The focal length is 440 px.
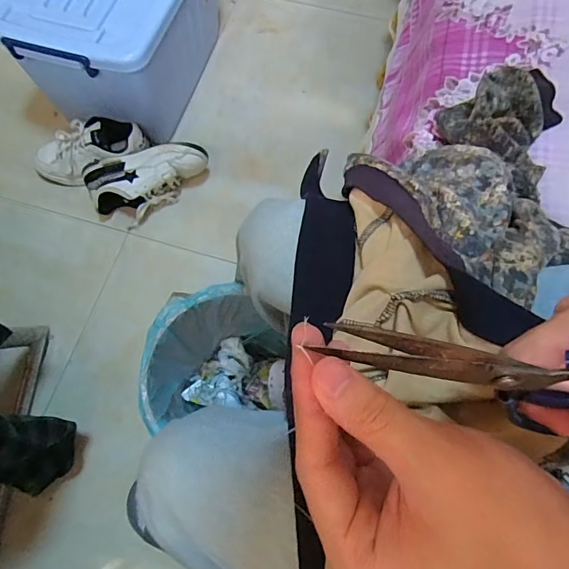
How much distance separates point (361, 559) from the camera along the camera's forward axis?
151 millimetres

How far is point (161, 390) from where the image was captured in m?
0.63

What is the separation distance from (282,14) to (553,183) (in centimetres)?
97.6

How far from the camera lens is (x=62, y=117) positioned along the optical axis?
107.3cm

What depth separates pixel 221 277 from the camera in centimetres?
95.6

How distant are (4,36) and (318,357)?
920mm

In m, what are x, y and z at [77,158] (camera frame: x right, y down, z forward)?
(-0.448, -0.272, 0.954)

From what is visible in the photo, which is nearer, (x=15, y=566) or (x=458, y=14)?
(x=458, y=14)

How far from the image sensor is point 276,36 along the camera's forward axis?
1.17m

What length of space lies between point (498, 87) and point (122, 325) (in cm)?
77.0

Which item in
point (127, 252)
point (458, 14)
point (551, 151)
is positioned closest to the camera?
point (551, 151)

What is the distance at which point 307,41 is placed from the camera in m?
1.17

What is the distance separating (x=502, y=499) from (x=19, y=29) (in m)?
1.00

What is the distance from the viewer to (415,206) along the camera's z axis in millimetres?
367

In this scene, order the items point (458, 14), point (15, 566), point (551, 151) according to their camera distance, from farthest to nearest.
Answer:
point (15, 566)
point (458, 14)
point (551, 151)

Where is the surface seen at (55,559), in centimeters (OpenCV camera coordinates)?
(-40.2, 48.4, 77.6)

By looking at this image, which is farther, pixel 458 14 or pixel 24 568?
pixel 24 568

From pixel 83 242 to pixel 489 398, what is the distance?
0.90 m

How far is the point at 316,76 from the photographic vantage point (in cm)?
114.1

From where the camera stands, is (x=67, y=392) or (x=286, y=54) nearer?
(x=67, y=392)

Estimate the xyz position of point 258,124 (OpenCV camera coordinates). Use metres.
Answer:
(-0.064, -0.396, 1.089)

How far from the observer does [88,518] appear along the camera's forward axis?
0.80 meters

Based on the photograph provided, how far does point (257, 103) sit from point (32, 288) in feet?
2.23
